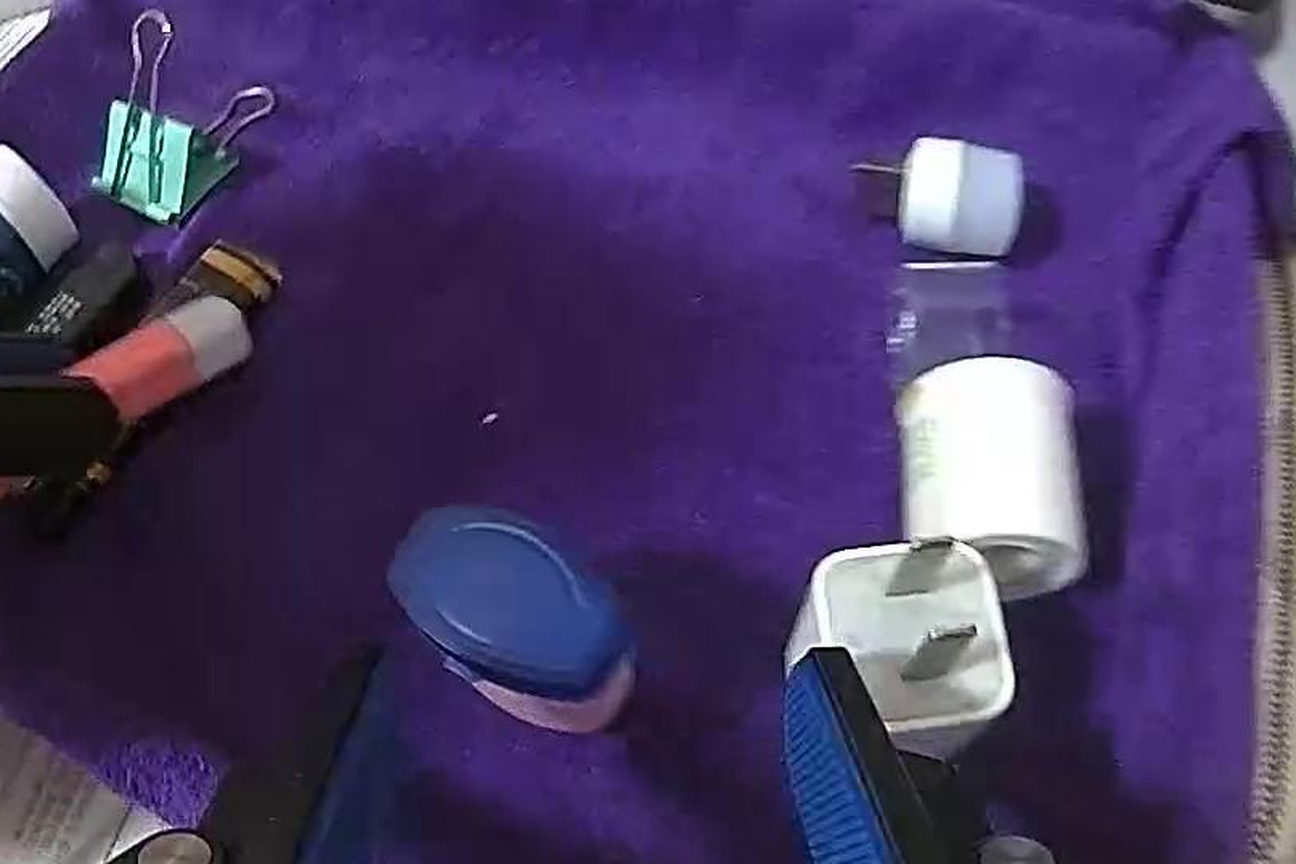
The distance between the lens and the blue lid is 5.3 inches.
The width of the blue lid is 0.8 inches.
